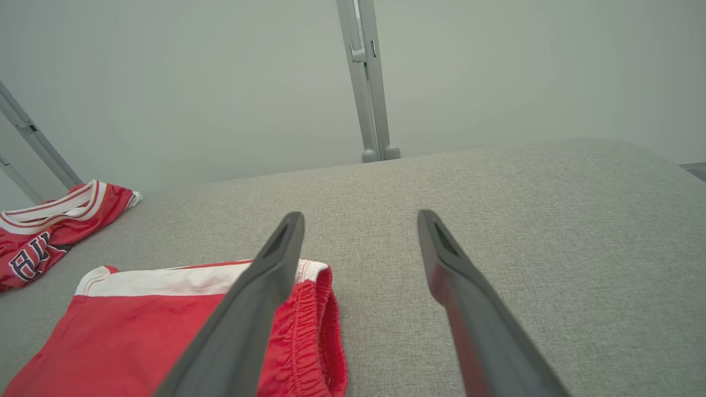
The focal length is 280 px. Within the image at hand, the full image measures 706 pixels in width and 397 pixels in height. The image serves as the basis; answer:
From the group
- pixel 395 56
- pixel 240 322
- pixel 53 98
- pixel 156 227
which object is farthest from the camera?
pixel 53 98

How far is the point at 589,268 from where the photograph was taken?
0.236 metres

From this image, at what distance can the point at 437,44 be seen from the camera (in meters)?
0.596

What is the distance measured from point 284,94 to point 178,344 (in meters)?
0.583

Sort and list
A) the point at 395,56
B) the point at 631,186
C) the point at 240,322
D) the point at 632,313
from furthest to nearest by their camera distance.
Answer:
the point at 395,56 → the point at 631,186 → the point at 632,313 → the point at 240,322

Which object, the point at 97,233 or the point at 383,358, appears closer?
the point at 383,358

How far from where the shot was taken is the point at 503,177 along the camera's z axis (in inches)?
14.07

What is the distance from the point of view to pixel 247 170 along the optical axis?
0.803m

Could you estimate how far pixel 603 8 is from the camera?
1.745 ft

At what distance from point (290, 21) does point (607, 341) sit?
69.0 centimetres

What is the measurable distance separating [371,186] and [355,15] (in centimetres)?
40.9

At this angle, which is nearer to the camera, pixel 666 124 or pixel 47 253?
pixel 47 253

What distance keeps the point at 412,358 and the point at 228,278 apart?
16.9 centimetres

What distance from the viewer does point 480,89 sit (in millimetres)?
640

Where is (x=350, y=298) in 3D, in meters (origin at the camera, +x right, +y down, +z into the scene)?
(-0.002, 0.089, 0.253)

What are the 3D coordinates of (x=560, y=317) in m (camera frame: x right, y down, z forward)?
(0.155, 0.089, 0.210)

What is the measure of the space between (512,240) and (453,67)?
483 mm

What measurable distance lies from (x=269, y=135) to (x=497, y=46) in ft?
1.855

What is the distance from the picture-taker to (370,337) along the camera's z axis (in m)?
0.224

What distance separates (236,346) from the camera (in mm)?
62

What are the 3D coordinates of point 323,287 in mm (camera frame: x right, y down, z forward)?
(-21, 64, 203)

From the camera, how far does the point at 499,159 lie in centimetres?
39.8

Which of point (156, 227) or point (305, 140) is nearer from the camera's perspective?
point (156, 227)
